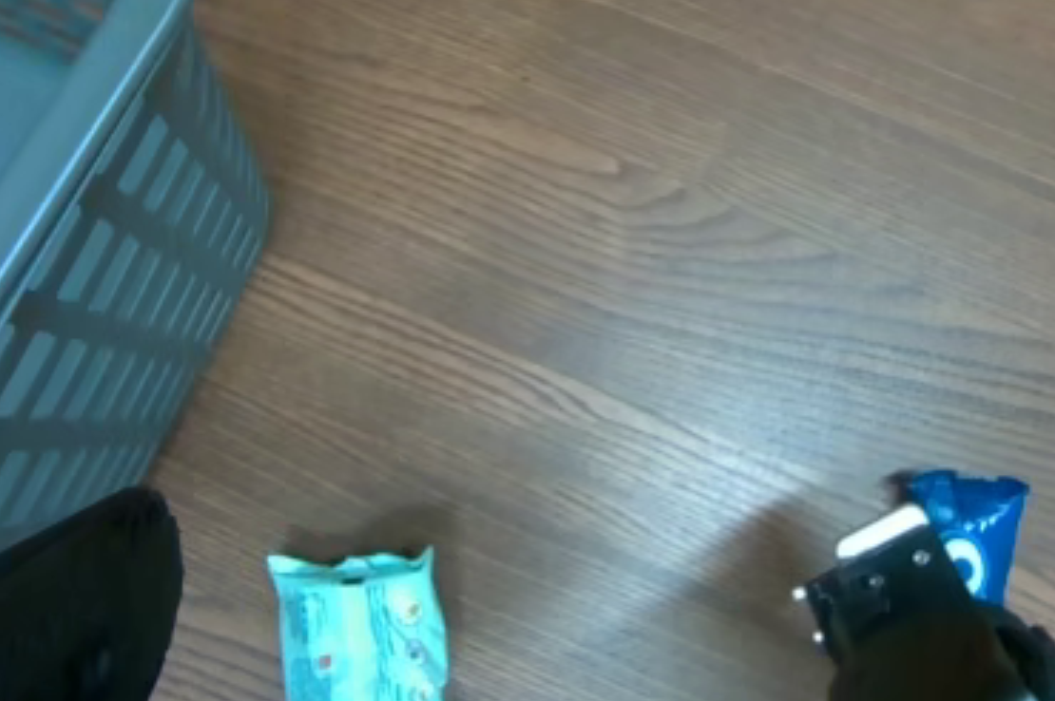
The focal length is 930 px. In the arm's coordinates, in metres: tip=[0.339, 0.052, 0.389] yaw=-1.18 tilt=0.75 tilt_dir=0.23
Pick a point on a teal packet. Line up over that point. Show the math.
Teal packet: at (360, 608)
Going straight down, the gripper lands at: (540, 495)
Gap right in the image ≈ -0.078 m
Gap up in the image ≈ -0.049 m
Image right, in the arm's axes = (cos(yaw), sin(yaw)) = (cos(-1.18), sin(-1.18)) = (0.381, -0.925)
Image up, in the arm's axes = (-sin(yaw), cos(yaw)) = (0.925, 0.381)
Move = gap right · image right + gap up · image up = -0.078 · (0.381, -0.925) + (-0.049) · (0.925, 0.381) = (-0.075, 0.053) m
New position = tip + move = (0.339, 0.052) + (-0.075, 0.053) = (0.264, 0.105) m
Length of the move = √((-0.075)² + 0.053²) = 0.092 m
Lined up before moving (within 0.02 m)? 0.092 ≥ 0.02, so no
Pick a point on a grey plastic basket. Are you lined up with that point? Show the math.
Grey plastic basket: at (7, 203)
Going straight down, the gripper lands at: (540, 495)
Gap right in the image ≈ -0.134 m
Gap up in the image ≈ 0.067 m
Image right, in the arm's axes = (cos(yaw), sin(yaw)) = (cos(-1.18), sin(-1.18)) = (0.381, -0.925)
Image up, in the arm's axes = (-sin(yaw), cos(yaw)) = (0.925, 0.381)
Move = gap right · image right + gap up · image up = -0.134 · (0.381, -0.925) + 0.067 · (0.925, 0.381) = (0.011, 0.149) m
New position = tip + move = (0.339, 0.052) + (0.011, 0.149) = (0.350, 0.201) m
Length of the move = √(0.011² + 0.149²) = 0.149 m
Lined up (within 0.02 m)? 0.149 ≥ 0.02, so no
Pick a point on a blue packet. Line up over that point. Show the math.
Blue packet: at (970, 502)
Going straight down, the gripper lands at: (540, 495)
Gap right in the image ≈ 0.216 m
Gap up in the image ≈ -0.003 m
Image right, in the arm's axes = (cos(yaw), sin(yaw)) = (cos(-1.18), sin(-1.18)) = (0.381, -0.925)
Image up, in the arm's axes = (-sin(yaw), cos(yaw)) = (0.925, 0.381)
Move = gap right · image right + gap up · image up = 0.216 · (0.381, -0.925) + (-0.003) · (0.925, 0.381) = (0.080, -0.201) m
New position = tip + move = (0.339, 0.052) + (0.080, -0.201) = (0.419, -0.149) m
Length of the move = √(0.080² + (-0.201)²) = 0.216 m
Lined up before moving (within 0.02 m)? 0.216 ≥ 0.02, so no
